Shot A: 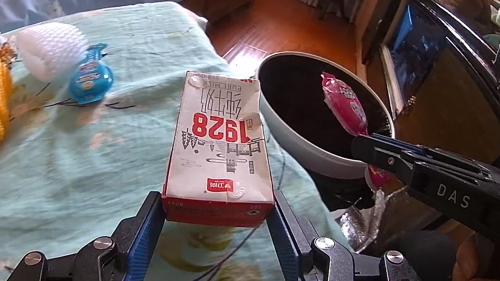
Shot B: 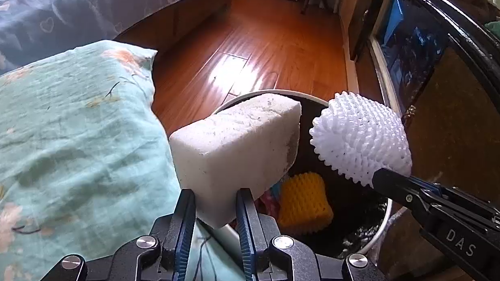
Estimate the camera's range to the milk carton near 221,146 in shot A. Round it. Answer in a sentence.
It's roughly 12 cm from the lens.
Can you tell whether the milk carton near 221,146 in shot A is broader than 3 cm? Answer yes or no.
Yes
